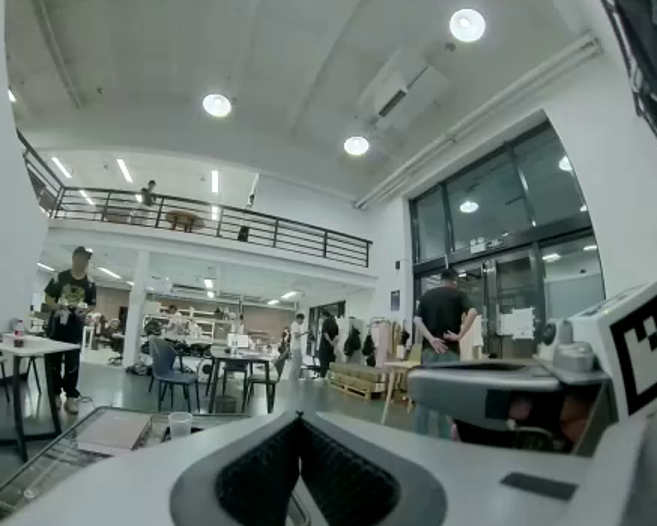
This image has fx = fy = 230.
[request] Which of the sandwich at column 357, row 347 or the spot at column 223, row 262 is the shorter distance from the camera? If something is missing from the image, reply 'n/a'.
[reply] n/a
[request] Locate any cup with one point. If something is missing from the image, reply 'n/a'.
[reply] column 178, row 424
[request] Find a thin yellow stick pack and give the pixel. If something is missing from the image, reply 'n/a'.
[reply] n/a
